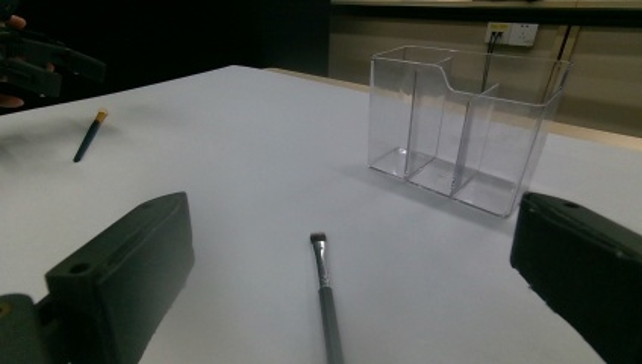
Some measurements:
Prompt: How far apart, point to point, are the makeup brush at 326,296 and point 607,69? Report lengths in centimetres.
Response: roughly 144.6 centimetres

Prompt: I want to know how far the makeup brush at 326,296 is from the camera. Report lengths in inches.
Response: roughly 7.0 inches

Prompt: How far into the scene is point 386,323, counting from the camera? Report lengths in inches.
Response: roughly 6.6 inches

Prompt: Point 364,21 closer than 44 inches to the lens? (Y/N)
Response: N

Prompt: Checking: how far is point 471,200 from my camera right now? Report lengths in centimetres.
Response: roughly 24.7 centimetres

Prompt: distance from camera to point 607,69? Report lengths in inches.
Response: roughly 44.5 inches

